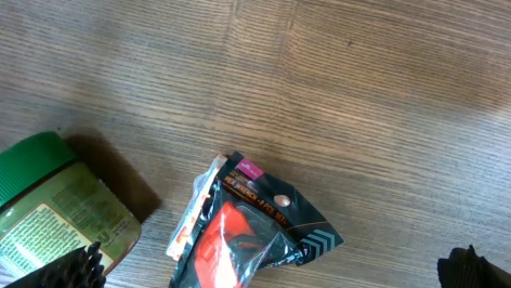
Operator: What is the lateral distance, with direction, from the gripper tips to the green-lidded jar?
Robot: left: 4.7 inches
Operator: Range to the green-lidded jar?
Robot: 7.0 inches
